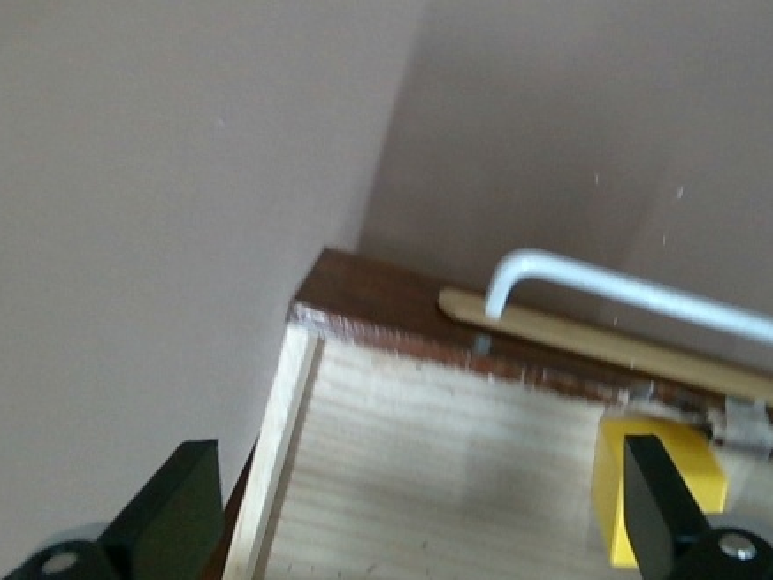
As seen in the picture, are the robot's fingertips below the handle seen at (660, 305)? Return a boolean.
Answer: true
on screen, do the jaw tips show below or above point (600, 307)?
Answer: below
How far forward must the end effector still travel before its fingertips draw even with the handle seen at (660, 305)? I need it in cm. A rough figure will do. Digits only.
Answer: 14
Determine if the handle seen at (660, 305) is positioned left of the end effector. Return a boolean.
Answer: false
